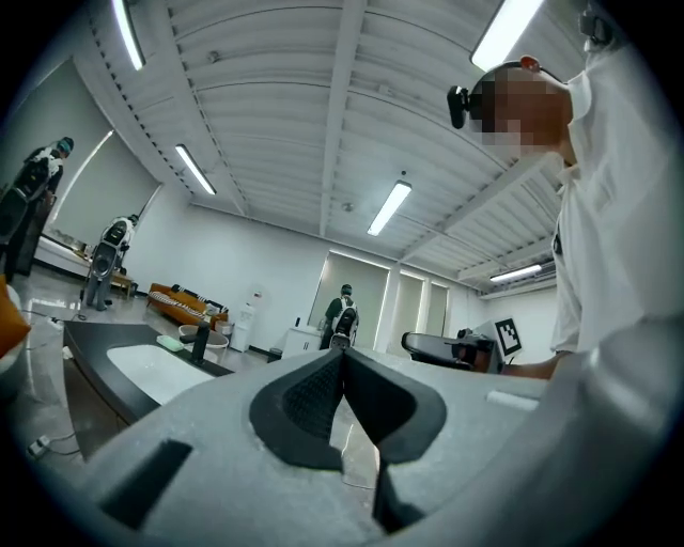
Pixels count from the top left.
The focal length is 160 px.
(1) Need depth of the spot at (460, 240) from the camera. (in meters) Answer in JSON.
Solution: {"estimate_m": 2.465}
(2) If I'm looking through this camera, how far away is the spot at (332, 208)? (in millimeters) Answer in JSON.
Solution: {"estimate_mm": 2908}
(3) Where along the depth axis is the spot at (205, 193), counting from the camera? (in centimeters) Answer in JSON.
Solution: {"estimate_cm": 321.5}
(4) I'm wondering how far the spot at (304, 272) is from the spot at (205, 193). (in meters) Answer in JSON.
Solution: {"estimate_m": 3.373}
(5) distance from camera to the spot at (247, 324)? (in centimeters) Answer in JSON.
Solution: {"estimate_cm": 270.7}
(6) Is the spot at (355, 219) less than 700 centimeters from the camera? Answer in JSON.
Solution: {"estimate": true}
